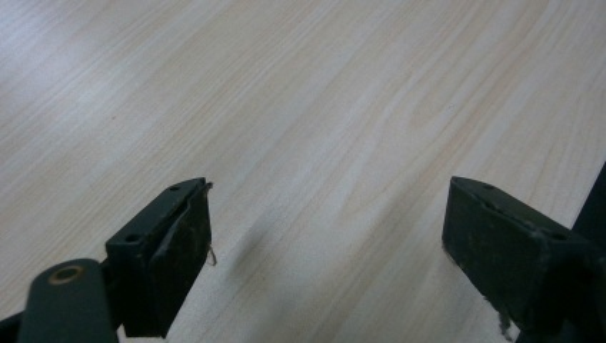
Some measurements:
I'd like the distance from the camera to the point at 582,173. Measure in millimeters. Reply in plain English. From where the picture was taken, the point at 582,173 is about 119 mm away.
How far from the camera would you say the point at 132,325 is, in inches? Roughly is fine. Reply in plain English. Measured from the camera, the point at 132,325 is 3 in away.
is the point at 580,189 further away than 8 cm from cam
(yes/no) yes
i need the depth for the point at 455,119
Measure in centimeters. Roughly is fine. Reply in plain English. Measured from the camera, the point at 455,119 is 13 cm away.
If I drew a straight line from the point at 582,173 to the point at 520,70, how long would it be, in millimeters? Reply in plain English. The distance separating the point at 582,173 and the point at 520,70 is roughly 51 mm.
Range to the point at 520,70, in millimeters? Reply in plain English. The camera is separated from the point at 520,70 by 138 mm.
